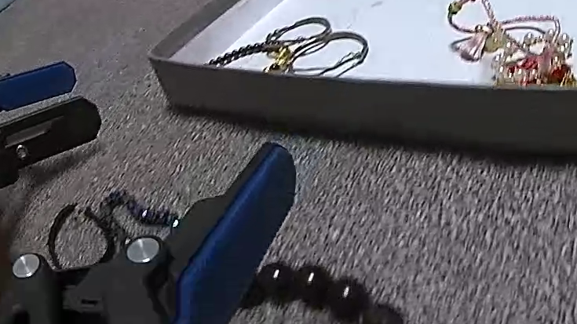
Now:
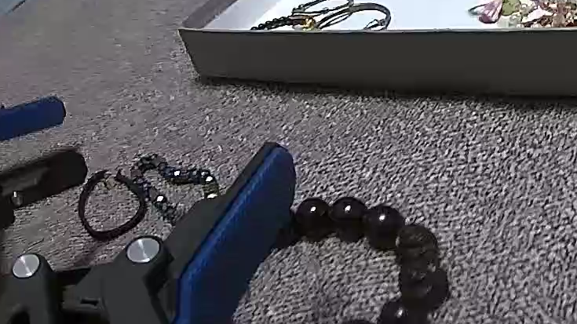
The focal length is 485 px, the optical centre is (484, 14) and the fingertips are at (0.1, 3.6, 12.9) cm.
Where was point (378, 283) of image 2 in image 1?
out of view
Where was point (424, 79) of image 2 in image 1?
[397, 129]
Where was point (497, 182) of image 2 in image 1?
[471, 250]
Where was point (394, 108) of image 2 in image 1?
[365, 158]
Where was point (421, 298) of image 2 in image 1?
out of view
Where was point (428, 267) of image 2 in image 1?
out of view
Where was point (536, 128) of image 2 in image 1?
[516, 189]
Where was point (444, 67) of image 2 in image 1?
[419, 120]
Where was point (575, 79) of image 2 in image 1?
[561, 139]
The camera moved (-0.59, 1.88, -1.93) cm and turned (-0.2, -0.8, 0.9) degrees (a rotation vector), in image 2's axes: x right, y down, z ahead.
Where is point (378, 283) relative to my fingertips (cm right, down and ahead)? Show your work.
Same point in image 1: out of view, so can't triangulate
Depth: about 13.3 cm
Right of the camera: about -3.3 cm
Down from the camera: about 8.5 cm
From the fingertips = (right, down, depth) - fingertips = (-3.3, 8.5, 13.3) - (0.1, 3.6, 12.9) = (-3.4, 4.9, 0.4) cm
Would closing now pinch that exact spot? no
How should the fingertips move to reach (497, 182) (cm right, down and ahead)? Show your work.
Same point in image 1: (471, 250)
Lens distortion: too large to triangulate
Depth: about 17.2 cm
Right of the camera: about 0.5 cm
Down from the camera: about 6.2 cm
From the fingertips = (right, down, depth) - fingertips = (0.5, 6.2, 17.2) - (0.1, 3.6, 12.9) = (0.4, 2.6, 4.3) cm
Would closing now pinch that exact spot? no
